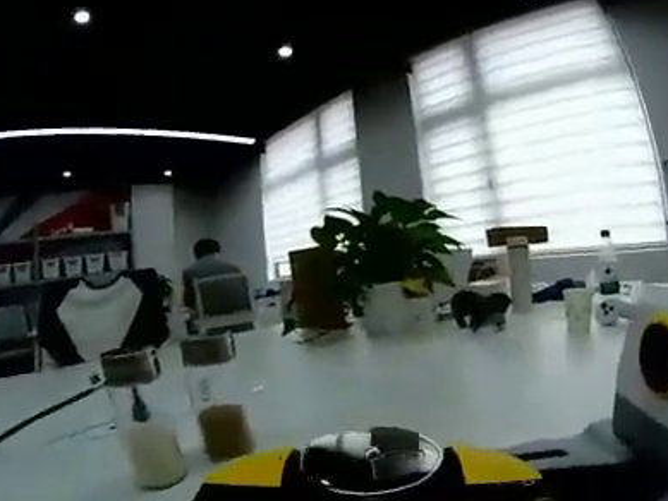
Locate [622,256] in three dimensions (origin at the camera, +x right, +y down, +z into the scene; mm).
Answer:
(1634, -15, 1585)

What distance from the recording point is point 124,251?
14.302ft

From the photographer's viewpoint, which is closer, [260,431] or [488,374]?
[260,431]

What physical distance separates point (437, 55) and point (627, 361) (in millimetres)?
3043

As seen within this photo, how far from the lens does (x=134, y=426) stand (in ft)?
0.778

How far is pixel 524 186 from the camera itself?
83.19 inches

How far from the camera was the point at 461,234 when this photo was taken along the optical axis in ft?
8.167

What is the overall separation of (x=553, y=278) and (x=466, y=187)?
905 mm

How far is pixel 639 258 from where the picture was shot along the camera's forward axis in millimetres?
1501

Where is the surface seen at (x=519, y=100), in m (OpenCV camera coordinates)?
(1.224, -1.071, 2.093)

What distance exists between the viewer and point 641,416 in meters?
0.080

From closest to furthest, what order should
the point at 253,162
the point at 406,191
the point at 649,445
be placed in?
the point at 649,445
the point at 406,191
the point at 253,162

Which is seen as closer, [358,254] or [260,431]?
[260,431]

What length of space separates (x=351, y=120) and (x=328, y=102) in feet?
1.383

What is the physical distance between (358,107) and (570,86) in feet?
6.232

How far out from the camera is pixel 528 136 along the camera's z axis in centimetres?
207.1

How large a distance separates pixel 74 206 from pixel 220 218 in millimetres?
2296

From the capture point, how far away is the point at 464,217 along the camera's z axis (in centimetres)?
247.0

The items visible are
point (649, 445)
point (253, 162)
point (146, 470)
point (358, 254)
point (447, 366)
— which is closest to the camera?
point (649, 445)

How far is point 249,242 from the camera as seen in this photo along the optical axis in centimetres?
472.6

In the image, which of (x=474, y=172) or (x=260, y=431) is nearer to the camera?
(x=260, y=431)

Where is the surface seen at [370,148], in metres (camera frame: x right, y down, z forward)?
(0.301, -0.903, 3.087)

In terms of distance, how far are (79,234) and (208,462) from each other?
491.1 centimetres
